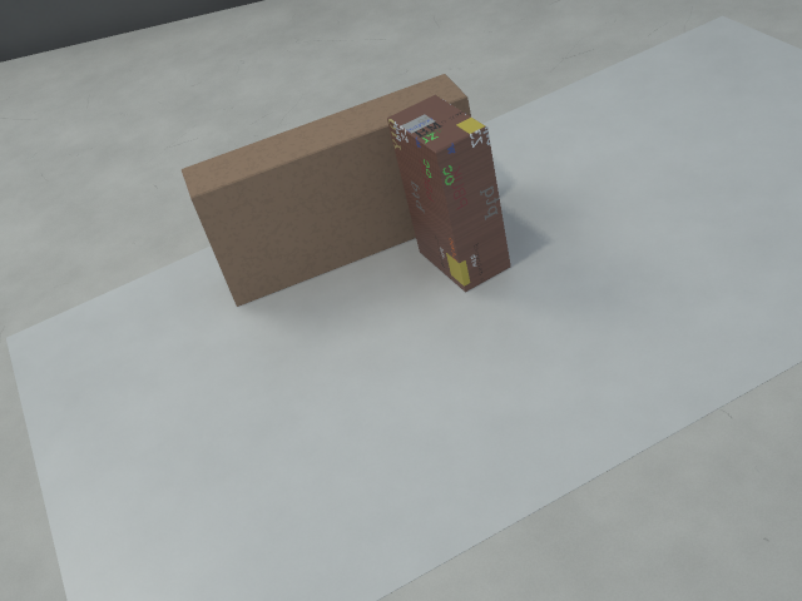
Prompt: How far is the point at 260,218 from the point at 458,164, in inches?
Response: Roughly 5.1 inches.

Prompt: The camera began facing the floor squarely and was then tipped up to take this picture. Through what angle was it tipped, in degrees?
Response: Roughly 50 deg.

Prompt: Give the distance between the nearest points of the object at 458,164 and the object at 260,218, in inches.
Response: Roughly 0.4 inches.

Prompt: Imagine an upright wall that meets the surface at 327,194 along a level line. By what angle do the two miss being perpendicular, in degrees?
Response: Roughly 90 deg.

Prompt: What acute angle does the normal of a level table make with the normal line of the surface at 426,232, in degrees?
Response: Roughly 90 deg.

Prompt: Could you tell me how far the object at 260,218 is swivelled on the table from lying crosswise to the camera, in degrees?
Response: Roughly 20 deg.

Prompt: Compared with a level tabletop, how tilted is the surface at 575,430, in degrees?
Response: Roughly 0 deg.

